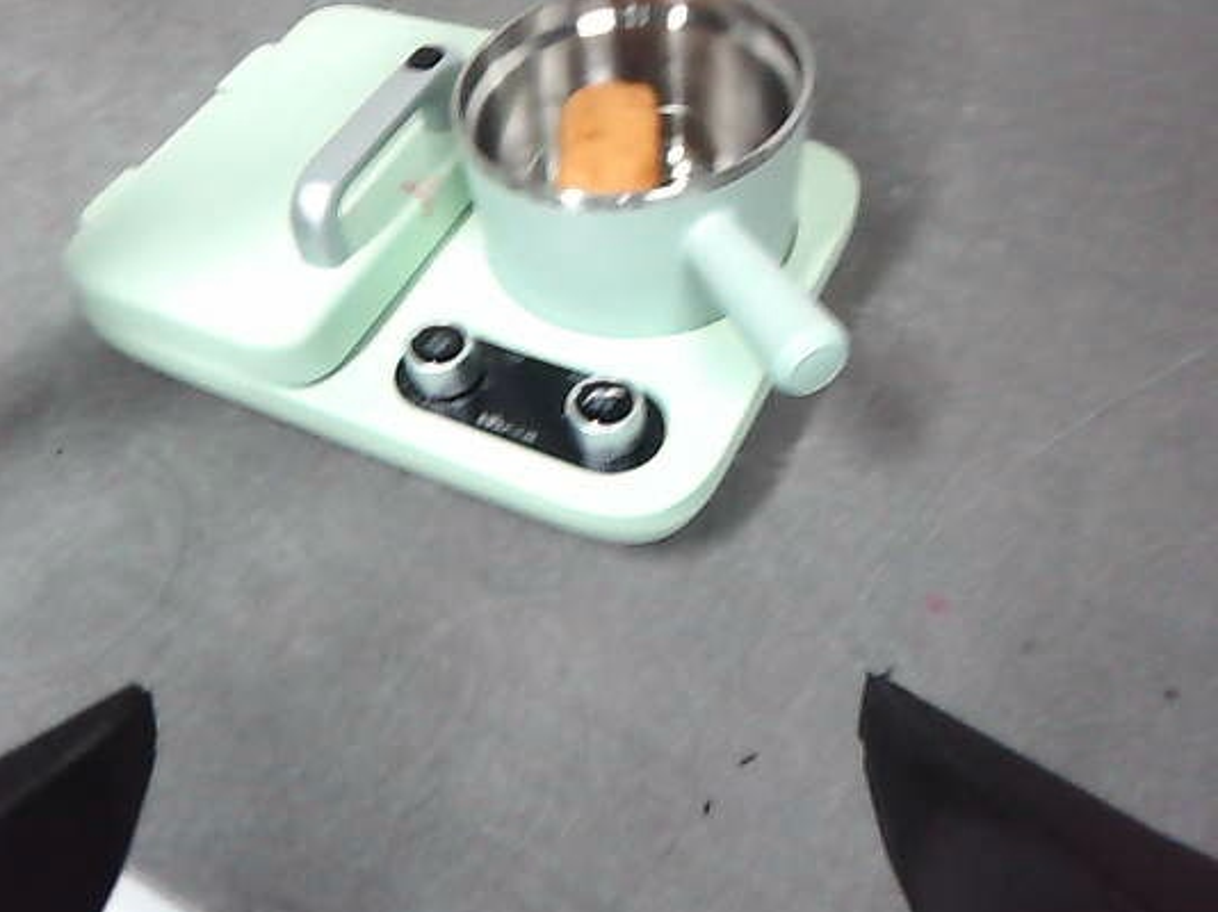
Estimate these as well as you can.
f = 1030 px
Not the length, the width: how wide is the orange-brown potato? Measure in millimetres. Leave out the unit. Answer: 44
